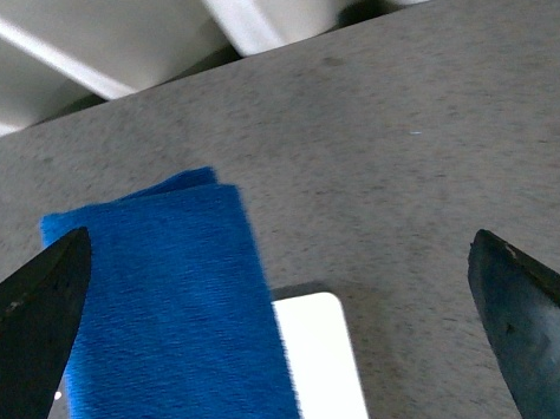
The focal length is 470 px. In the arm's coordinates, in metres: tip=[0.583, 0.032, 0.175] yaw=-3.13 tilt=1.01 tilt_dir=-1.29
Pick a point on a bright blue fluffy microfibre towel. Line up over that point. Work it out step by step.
Bright blue fluffy microfibre towel: at (178, 345)
Where the gripper would land: (379, 328)
Gap right in the image ~ -0.072 m
Gap up in the image ~ -0.015 m
Image right, in the arm's axes = (cos(yaw), sin(yaw)) = (cos(-3.13), sin(-3.13)) = (-1.000, -0.012)
Image up, in the arm's axes = (-sin(yaw), cos(yaw)) = (0.012, -1.000)
Move = gap right * image right + gap up * image up = -0.072 * (-1.000, -0.012) + (-0.015) * (0.012, -1.000) = (0.072, 0.016) m
Goal = tip + move = (0.583, 0.032) + (0.072, 0.016) = (0.655, 0.048) m
Length of the move = sqrt(0.072**2 + 0.016**2) = 0.074 m
Lined up to begin with (within 0.02 m)? 0.074 >= 0.02, so no
